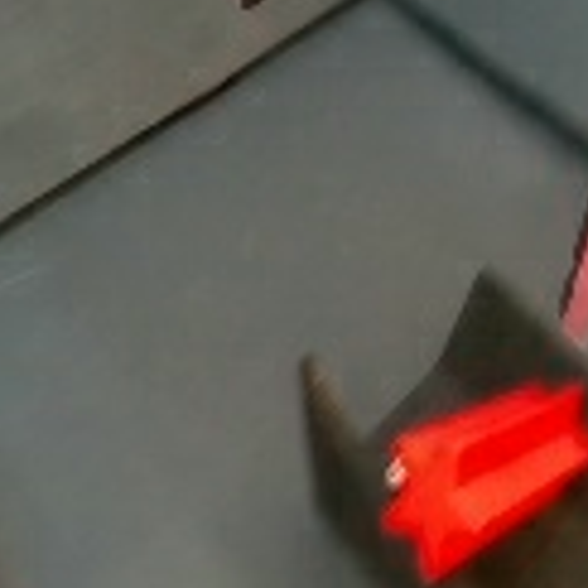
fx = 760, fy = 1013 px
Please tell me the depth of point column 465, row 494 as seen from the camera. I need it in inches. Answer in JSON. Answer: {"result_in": 9.2}
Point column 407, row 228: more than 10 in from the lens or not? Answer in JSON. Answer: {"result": true}
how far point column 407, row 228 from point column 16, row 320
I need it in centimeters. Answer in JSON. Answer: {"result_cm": 20.4}
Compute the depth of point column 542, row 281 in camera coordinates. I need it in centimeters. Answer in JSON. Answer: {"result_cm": 37.7}
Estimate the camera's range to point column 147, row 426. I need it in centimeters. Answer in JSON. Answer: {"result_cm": 35.4}
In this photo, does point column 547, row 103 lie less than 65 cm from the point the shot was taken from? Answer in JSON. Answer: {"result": true}
